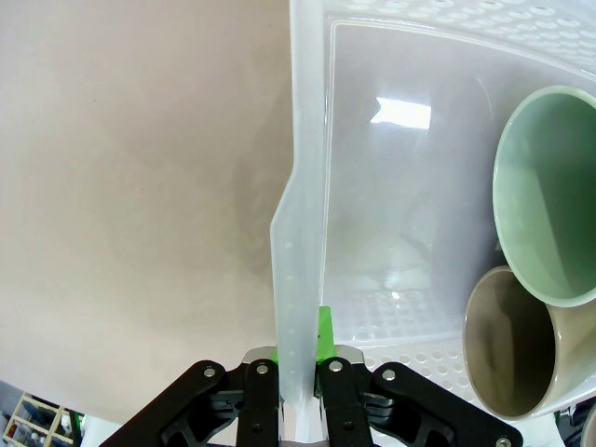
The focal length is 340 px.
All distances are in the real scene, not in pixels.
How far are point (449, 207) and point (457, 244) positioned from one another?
0.026m

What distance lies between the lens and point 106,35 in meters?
0.118

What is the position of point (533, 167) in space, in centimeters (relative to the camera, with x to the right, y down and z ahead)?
(12.7, -3.3, 14.8)

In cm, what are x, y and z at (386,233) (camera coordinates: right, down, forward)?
(4.7, 0.3, 17.3)

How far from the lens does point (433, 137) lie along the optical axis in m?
0.148

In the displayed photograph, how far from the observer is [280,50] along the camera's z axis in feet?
0.412

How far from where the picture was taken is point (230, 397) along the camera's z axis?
0.092 m

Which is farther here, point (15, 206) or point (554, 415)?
point (554, 415)

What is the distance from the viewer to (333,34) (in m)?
0.124

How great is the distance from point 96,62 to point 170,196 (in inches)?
3.04

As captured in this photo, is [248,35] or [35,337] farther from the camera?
[35,337]

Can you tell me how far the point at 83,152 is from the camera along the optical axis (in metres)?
0.147

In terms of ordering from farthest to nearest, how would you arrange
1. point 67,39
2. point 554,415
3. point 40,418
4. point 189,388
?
point 40,418, point 554,415, point 67,39, point 189,388

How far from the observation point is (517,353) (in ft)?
0.569

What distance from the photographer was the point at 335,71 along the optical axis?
0.133 m

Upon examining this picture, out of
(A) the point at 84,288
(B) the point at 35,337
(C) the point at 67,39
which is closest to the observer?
(C) the point at 67,39

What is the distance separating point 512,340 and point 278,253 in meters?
0.184

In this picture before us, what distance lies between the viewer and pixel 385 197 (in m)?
0.163

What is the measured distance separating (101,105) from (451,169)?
17.4 centimetres

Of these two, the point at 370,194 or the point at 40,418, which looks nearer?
the point at 370,194

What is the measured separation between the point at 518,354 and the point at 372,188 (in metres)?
0.145

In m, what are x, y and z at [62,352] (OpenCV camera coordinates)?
(-0.213, 0.113, 0.240)

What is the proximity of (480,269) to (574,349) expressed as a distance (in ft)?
0.275
